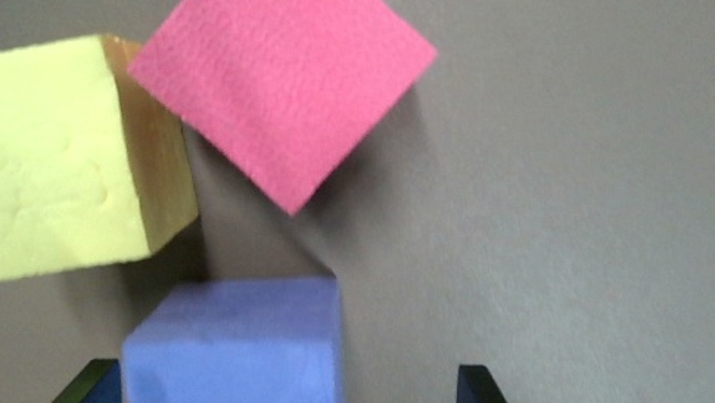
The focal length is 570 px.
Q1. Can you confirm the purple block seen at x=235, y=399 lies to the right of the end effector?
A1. nope

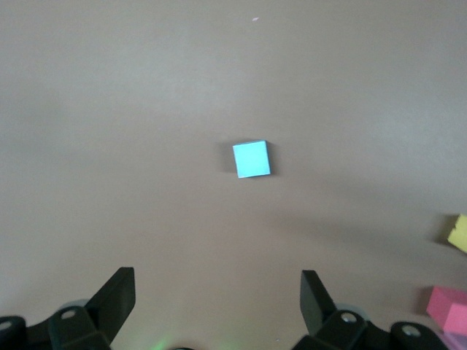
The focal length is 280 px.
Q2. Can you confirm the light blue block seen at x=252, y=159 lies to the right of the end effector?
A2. yep

